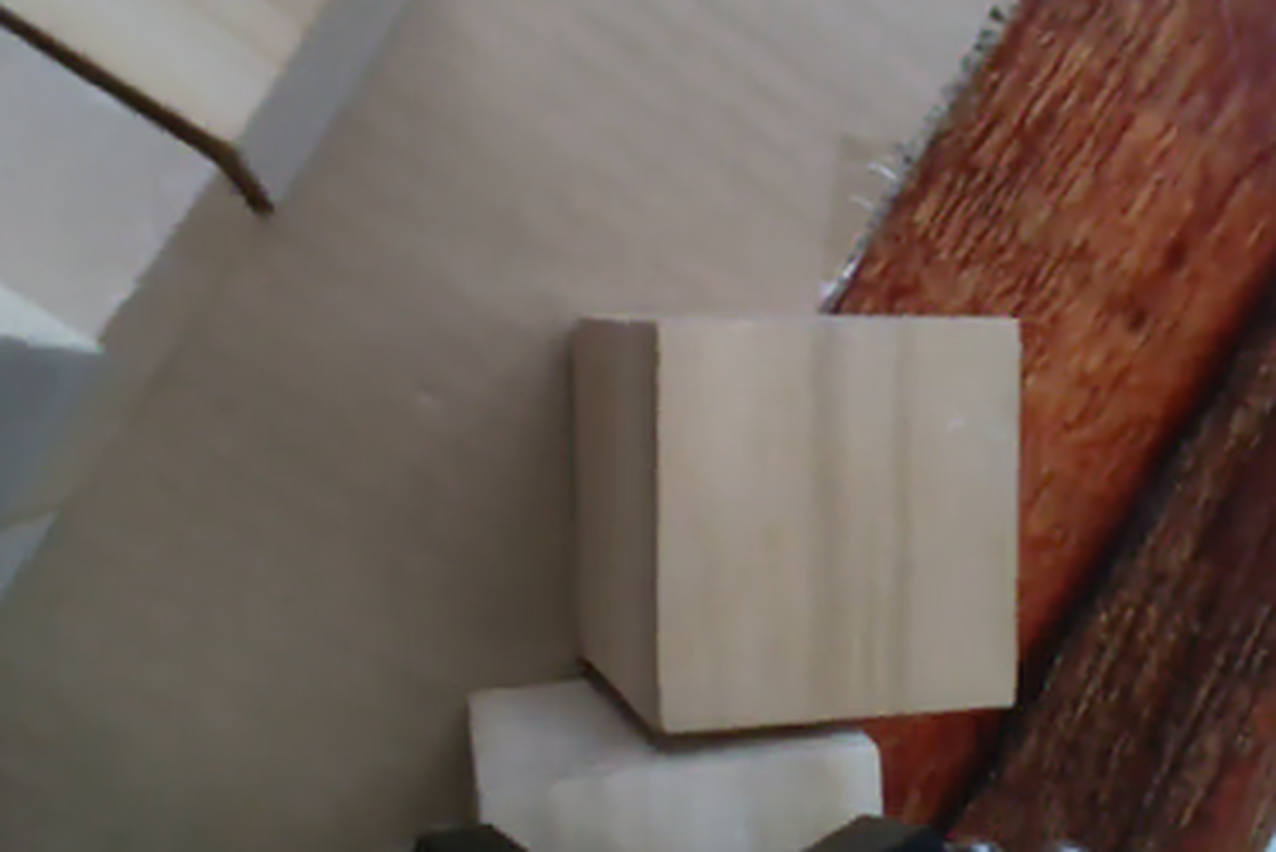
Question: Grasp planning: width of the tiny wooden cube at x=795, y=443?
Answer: 7.3cm

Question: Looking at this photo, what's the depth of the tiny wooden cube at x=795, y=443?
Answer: 22.6cm

